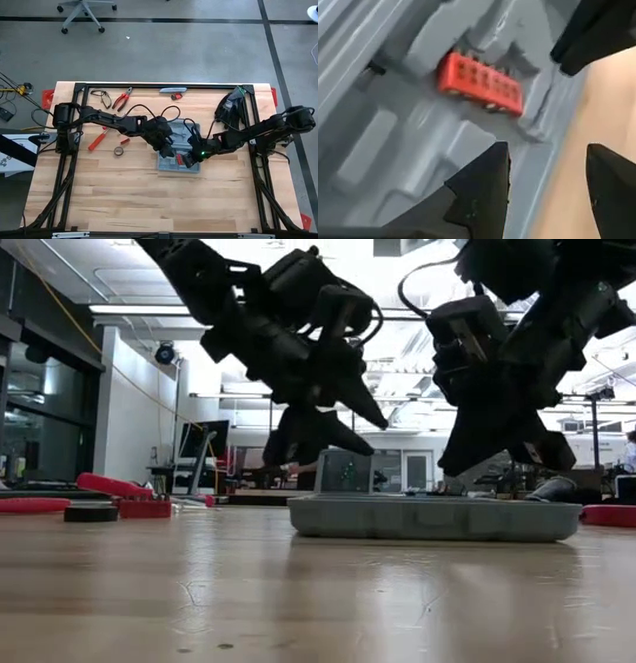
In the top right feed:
> Farther one, pixel column 555, row 160 or pixel column 631, row 152?
pixel column 631, row 152
> The red bit holder at column 482, row 86 or pixel column 589, row 22, farther from camera?
red bit holder at column 482, row 86
> depth check: pixel column 404, row 92 beyond pixel column 484, row 171? (yes/no)
yes
> What's the straight distance from pixel column 404, row 92 over to pixel column 321, row 133 (inches)?
1.5
